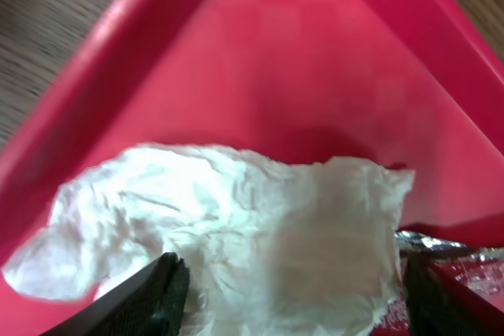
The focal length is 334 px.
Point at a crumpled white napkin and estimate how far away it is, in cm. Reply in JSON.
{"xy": [235, 224], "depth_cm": 10.7}
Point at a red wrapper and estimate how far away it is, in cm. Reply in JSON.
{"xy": [490, 259], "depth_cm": 14.8}
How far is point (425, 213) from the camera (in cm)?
13.9
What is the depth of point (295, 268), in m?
0.107
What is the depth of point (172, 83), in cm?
10.3
